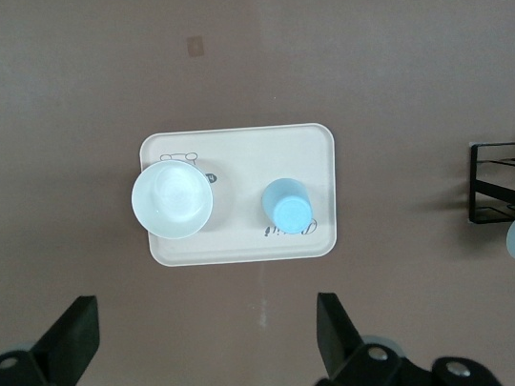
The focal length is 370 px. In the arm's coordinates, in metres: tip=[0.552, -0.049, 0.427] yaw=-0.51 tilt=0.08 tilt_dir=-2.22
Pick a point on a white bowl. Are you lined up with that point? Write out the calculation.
White bowl: pixel (171, 191)
Where the gripper would land: (229, 156)
Offset right in the image ≈ -0.092 m
Offset up in the image ≈ -0.051 m
Image right, in the arm's axes = (cos(yaw), sin(yaw)) = (cos(-0.51), sin(-0.51)) = (0.873, -0.488)
Image up, in the arm's axes = (-sin(yaw), cos(yaw)) = (0.488, 0.873)
Move = offset right × image right + offset up × image up = -0.092 × (0.873, -0.488) + (-0.051) × (0.488, 0.873) = (-0.105, 0.000) m
New position = tip + move = (0.552, -0.049) + (-0.105, 0.000) = (0.447, -0.049) m
Distance to move = √((-0.105)² + 0.000²) = 0.105 m
Lined up (within 0.02 m)? 0.105 ≥ 0.02, so no
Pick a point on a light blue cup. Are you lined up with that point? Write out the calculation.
Light blue cup: pixel (285, 202)
Where the gripper would land: (229, 156)
Offset right in the image ≈ 0.078 m
Offset up in the image ≈ -0.054 m
Image right, in the arm's axes = (cos(yaw), sin(yaw)) = (cos(-0.51), sin(-0.51)) = (0.873, -0.488)
Image up, in the arm's axes = (-sin(yaw), cos(yaw)) = (0.488, 0.873)
Move = offset right × image right + offset up × image up = 0.078 × (0.873, -0.488) + (-0.054) × (0.488, 0.873) = (0.042, -0.085) m
New position = tip + move = (0.552, -0.049) + (0.042, -0.085) = (0.594, -0.134) m
Distance to move = √(0.042² + (-0.085)²) = 0.095 m
Lined up (within 0.02 m)? 0.095 ≥ 0.02, so no
